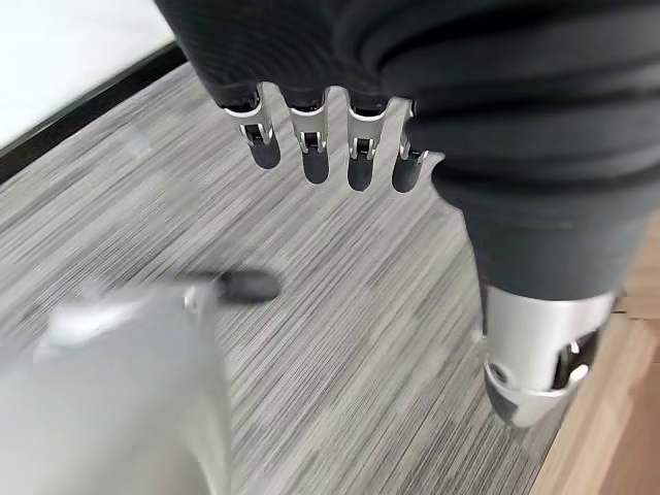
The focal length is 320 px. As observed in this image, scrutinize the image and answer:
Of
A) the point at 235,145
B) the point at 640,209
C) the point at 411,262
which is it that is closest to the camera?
the point at 640,209

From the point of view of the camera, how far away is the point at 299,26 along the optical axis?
0.062 meters

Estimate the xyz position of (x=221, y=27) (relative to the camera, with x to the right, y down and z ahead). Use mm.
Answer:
(-24, -49, 67)

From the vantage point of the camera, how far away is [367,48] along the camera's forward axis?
0.060 m

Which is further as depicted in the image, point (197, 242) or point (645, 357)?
point (645, 357)

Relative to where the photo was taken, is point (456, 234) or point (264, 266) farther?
point (456, 234)

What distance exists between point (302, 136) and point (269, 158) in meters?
0.020

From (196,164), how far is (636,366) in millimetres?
1065

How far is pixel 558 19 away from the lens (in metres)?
0.041

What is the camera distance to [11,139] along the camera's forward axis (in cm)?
48.2

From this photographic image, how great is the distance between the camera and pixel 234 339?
0.552 m

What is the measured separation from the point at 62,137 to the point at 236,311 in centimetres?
38.7

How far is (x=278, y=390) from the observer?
0.569 m

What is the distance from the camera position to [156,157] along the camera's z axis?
1.801ft

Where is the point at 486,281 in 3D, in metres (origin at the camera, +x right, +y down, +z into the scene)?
(0.034, 0.003, 0.074)

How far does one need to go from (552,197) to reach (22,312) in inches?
25.23

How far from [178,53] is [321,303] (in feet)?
1.728

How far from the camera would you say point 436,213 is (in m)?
0.748

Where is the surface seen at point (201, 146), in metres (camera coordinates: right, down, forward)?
(-0.241, -0.212, 0.576)

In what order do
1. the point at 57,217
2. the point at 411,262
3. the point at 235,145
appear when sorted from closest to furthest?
the point at 57,217
the point at 235,145
the point at 411,262

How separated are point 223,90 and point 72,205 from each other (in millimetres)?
559

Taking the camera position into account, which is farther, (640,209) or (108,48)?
(108,48)

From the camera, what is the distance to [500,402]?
0.088 meters
